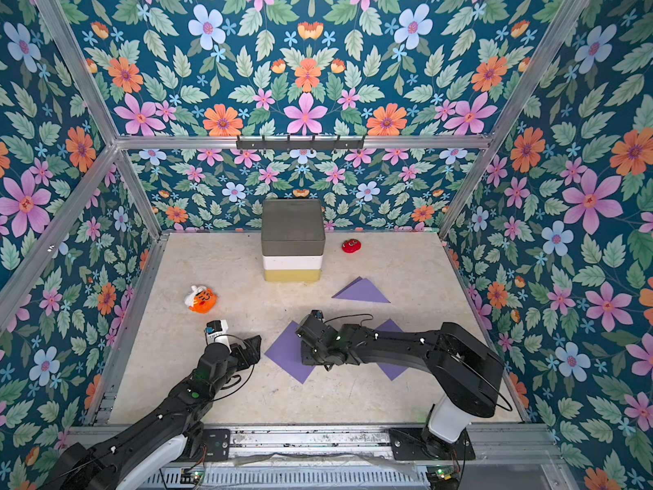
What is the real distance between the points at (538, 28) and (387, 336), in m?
0.855
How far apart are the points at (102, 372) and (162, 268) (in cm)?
38.6
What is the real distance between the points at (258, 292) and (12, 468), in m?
0.711
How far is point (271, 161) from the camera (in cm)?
102.4
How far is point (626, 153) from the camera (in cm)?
59.5
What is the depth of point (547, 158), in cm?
77.6
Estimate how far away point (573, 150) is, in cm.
70.5
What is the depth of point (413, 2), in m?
0.692
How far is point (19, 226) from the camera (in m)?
0.644
